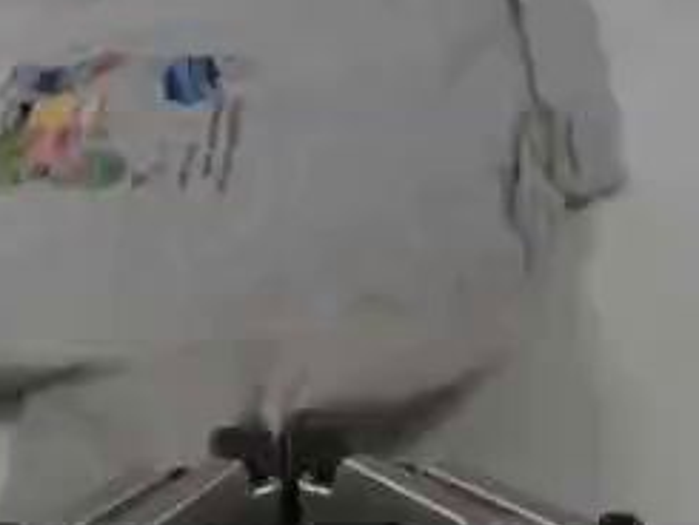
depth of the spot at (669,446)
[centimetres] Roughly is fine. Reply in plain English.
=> Maybe 30 centimeters.
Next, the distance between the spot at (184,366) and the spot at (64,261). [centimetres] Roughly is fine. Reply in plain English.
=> I get 10 centimeters.
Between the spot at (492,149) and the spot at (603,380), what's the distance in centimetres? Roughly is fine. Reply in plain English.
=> approx 14 centimeters
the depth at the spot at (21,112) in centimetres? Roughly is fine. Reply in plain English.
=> Looks like 52 centimeters.
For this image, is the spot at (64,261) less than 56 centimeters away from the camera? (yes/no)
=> yes
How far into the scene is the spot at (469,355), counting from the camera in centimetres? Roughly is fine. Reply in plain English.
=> It's roughly 33 centimeters from the lens.
